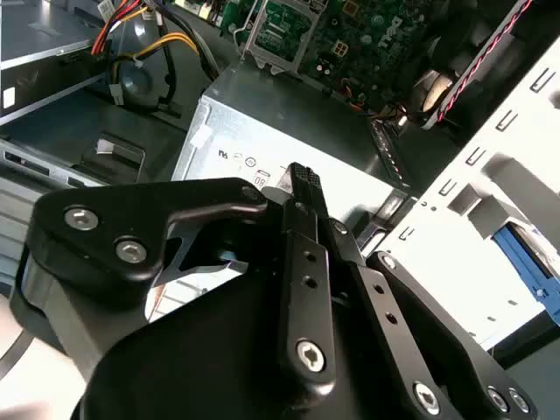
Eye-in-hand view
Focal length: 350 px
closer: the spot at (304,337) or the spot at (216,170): the spot at (304,337)
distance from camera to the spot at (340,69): 30.6 cm
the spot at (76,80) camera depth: 27.7 cm
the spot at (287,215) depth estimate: 11.5 cm
